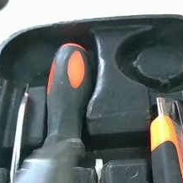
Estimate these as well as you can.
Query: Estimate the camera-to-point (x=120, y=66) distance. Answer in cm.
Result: It's 21.4 centimetres away.
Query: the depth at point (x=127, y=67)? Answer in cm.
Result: Somewhere near 21.6 centimetres.
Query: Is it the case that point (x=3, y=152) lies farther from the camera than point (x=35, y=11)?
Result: No
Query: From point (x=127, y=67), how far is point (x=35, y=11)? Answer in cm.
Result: Around 13.5 centimetres, point to point.
